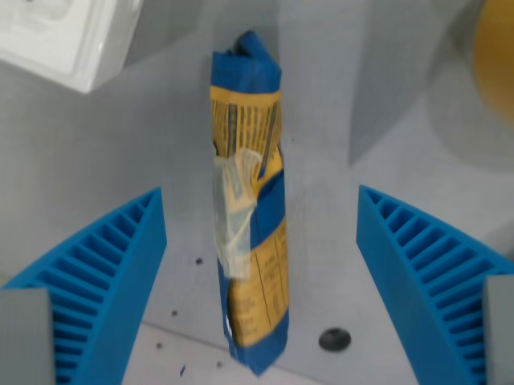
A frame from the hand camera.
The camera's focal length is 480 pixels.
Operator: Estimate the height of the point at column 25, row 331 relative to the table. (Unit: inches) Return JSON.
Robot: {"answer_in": 5.5}
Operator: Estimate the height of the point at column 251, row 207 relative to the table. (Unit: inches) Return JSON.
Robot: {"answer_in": 1.3}
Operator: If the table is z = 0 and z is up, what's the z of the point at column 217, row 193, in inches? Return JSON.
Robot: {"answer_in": 1.2}
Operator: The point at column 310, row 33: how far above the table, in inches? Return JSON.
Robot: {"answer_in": 0.0}
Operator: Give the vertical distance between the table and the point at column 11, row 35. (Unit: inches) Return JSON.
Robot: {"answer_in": 1.8}
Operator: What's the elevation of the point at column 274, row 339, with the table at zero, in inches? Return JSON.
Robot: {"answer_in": 1.1}
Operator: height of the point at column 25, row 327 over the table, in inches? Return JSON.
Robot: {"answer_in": 5.5}
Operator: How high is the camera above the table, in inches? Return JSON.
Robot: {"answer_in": 8.2}
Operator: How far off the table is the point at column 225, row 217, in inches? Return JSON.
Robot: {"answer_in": 1.4}
